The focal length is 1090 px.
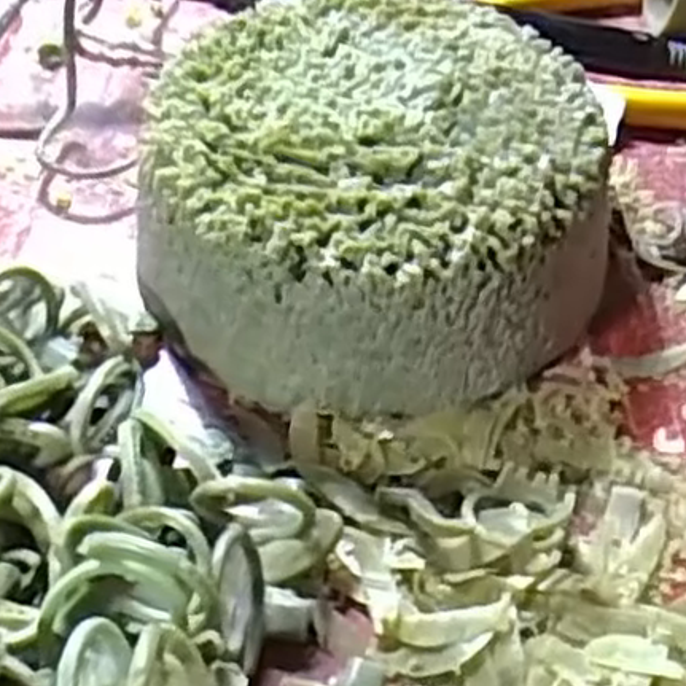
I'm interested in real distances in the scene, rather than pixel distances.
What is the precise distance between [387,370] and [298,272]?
28 mm

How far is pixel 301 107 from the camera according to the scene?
0.233 meters

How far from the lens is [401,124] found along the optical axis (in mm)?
228

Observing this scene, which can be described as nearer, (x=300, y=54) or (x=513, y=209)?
(x=513, y=209)

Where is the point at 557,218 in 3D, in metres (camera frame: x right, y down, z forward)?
(0.044, -0.025, 0.221)

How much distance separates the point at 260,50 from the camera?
0.248m

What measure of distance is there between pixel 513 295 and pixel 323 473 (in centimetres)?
5.3

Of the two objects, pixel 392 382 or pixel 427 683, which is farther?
pixel 392 382

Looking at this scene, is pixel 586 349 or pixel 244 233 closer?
pixel 244 233

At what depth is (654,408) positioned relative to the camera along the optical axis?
9.31 inches

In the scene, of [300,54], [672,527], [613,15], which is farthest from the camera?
[613,15]

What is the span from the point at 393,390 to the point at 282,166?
52 millimetres

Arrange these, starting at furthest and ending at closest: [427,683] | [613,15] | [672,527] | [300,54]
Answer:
[613,15]
[300,54]
[672,527]
[427,683]

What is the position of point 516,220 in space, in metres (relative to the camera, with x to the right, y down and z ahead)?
(0.035, -0.024, 0.216)

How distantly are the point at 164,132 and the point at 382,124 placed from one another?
0.152 feet

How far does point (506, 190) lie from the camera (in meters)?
0.218

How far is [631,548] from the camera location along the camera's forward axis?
0.211 meters

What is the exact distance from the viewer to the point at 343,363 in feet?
0.732

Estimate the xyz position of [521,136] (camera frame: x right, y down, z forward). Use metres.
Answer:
(0.038, -0.044, 0.229)

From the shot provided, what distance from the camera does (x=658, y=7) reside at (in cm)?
32.9

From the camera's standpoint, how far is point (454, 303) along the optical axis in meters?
0.216

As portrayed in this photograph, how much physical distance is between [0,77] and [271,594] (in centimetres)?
18.7

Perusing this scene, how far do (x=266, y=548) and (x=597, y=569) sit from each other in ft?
0.208
